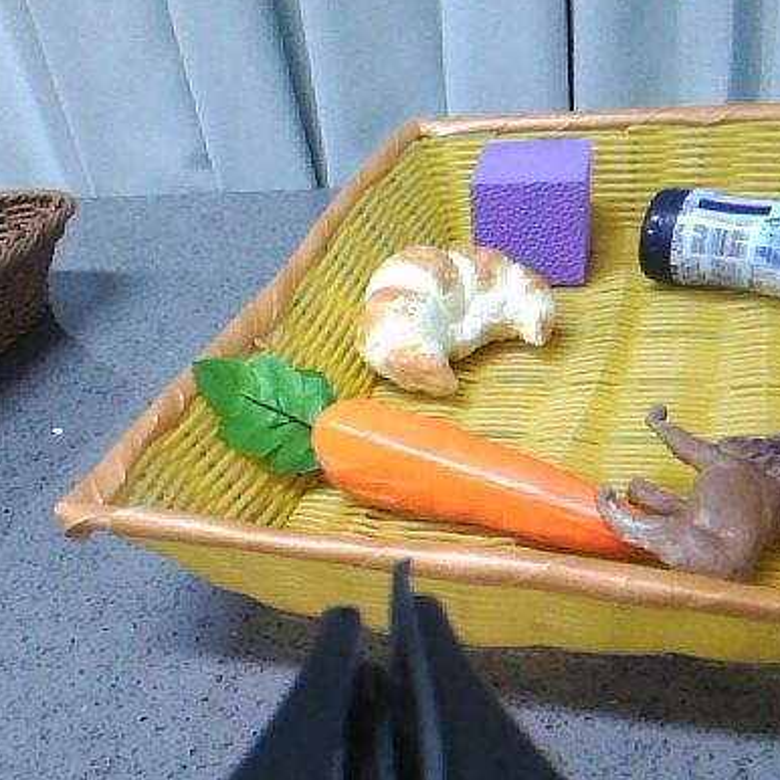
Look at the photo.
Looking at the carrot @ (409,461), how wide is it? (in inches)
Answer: 1.3 in
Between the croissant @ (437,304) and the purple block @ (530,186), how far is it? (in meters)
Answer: 0.090 m
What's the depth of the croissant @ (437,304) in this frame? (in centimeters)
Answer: 46.7 cm
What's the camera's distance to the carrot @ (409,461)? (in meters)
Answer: 0.374 m
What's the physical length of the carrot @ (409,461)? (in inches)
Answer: 4.5 in
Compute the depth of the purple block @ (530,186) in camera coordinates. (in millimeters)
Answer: 507 mm
